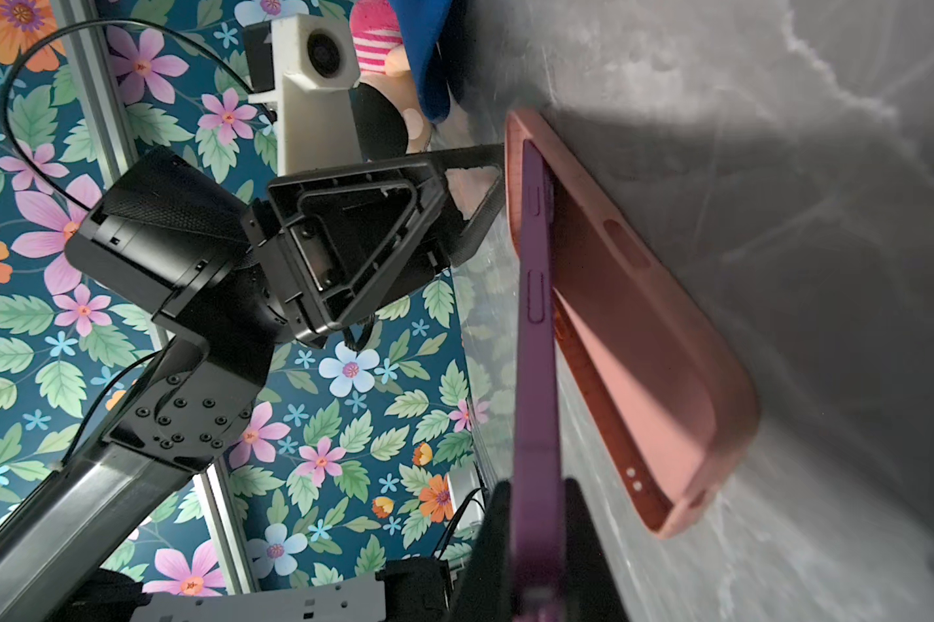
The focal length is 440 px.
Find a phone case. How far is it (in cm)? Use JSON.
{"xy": [638, 332], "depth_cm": 12.1}
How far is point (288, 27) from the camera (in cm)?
20.7
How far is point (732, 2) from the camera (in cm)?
8.2
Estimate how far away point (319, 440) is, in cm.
72.1
